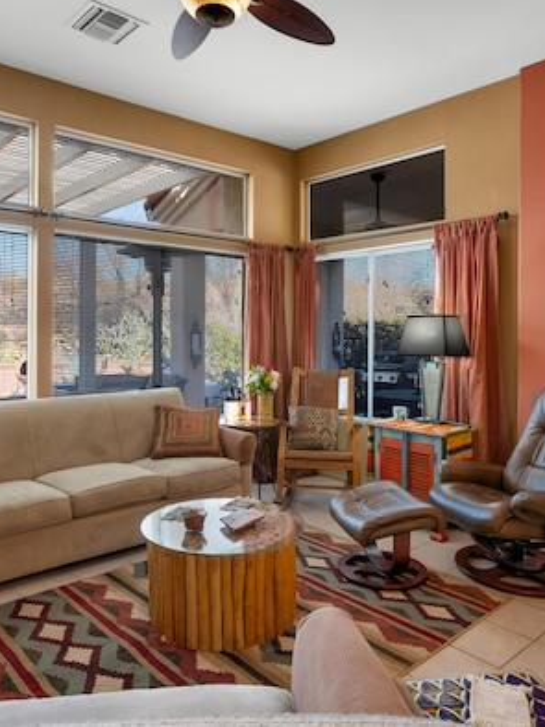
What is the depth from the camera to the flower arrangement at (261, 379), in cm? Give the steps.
Opposite edges: (247, 380), (281, 380)
Physical span across the line of sight ≈ 29.6 cm
Span in pixels = 281 − 247 = 34 px
Focal length ≈ 560 px
Distance = focal length × physical span / span in pixels = 560 × 29.6 / 34 = 487.5 cm
